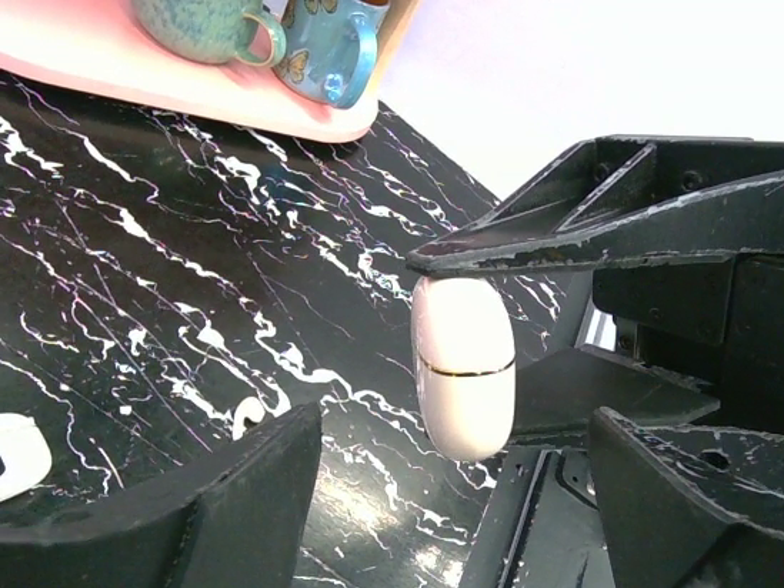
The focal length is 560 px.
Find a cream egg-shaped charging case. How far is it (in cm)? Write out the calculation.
Pixel: (461, 321)
Opposite edges: (463, 279), (463, 460)
Apparent size = 460 − 279 = 181 px
Physical size ≈ 4.3 cm
Depth = focal length × physical size / apparent size = 560 × 4.3 / 181 = 13.3 cm
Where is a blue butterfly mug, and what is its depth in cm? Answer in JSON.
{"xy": [329, 63], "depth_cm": 53.1}
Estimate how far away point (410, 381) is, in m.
0.488
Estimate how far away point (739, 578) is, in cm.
7.1
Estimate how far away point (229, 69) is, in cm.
52.8
